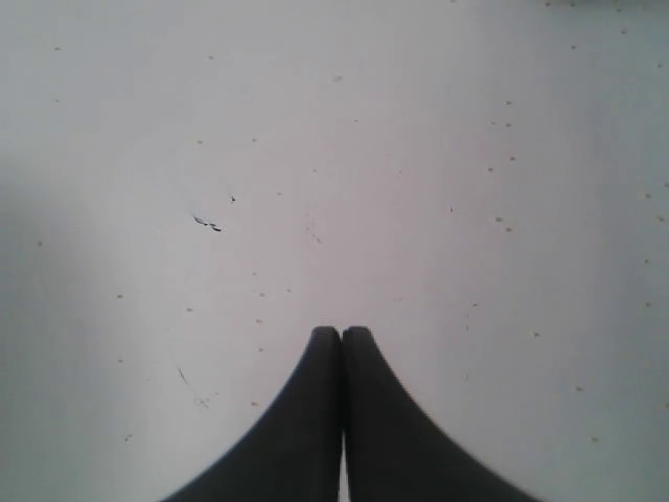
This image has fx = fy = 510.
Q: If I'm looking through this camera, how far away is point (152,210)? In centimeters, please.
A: Approximately 25cm.
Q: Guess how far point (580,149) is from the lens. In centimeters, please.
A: About 24cm.
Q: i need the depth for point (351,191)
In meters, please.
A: About 0.24m.
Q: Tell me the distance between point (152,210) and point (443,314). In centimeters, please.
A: Best guess: 15cm.
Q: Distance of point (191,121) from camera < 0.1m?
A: nope
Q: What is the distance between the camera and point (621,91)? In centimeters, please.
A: That's 25cm.
